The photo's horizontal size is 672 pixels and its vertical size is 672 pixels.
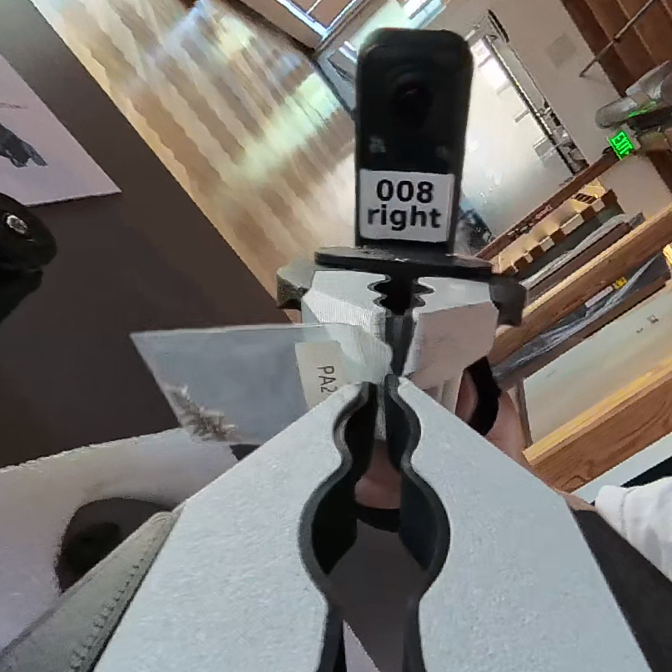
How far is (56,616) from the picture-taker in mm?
78

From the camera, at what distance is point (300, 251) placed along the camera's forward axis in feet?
14.62

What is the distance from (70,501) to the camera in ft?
0.59

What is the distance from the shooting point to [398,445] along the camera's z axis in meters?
0.12

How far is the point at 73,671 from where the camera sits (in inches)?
2.79

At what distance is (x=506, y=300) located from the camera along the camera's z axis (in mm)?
218

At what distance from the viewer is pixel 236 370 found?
0.16m

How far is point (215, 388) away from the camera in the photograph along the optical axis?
6.26 inches
